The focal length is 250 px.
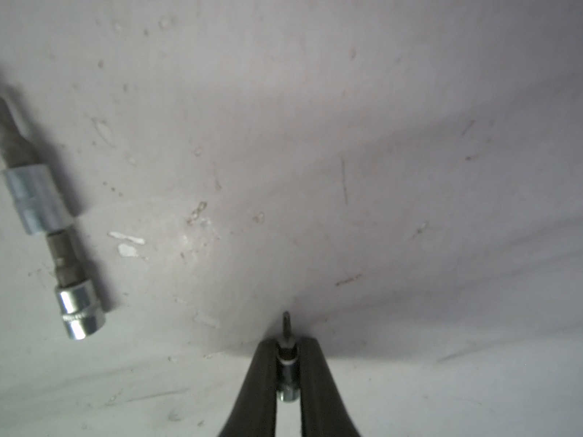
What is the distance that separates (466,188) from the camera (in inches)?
3.00

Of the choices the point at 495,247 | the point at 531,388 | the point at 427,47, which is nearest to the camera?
the point at 427,47

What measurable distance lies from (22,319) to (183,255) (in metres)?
0.070

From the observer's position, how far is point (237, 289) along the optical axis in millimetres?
88

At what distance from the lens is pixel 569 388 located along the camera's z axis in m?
0.109

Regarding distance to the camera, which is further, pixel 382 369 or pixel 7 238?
pixel 382 369

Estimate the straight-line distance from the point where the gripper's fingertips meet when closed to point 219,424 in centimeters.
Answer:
5.4

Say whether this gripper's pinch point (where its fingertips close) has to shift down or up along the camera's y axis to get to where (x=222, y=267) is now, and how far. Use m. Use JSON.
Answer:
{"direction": "up", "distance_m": 0.033}

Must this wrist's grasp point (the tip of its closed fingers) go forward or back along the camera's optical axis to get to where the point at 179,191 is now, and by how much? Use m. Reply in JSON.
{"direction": "back", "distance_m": 0.022}

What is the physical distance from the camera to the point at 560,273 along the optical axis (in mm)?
88

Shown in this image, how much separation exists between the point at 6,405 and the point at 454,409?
0.656ft

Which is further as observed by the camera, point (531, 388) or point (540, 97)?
point (531, 388)

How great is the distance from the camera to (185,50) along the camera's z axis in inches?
2.41

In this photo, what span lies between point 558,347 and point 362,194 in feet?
0.339

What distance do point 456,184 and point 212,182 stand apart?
0.244 feet

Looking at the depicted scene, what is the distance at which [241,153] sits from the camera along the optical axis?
0.071 metres

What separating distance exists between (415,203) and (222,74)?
0.067m

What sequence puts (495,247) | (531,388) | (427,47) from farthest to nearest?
1. (531,388)
2. (495,247)
3. (427,47)

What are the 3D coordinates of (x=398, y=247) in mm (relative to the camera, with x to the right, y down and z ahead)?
(36, 9, 83)

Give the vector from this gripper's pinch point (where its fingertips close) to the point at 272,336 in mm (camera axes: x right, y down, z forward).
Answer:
(-6, -6, 0)

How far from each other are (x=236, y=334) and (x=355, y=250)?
55 millimetres

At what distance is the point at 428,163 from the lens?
7.3cm

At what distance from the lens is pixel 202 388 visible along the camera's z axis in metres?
0.106

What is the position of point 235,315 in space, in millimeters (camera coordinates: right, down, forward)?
(-21, 34, 92)

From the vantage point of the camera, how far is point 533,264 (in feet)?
0.284

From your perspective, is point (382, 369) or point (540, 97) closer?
point (540, 97)

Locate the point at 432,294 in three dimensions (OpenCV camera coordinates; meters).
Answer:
(0.051, 0.025, 0.090)
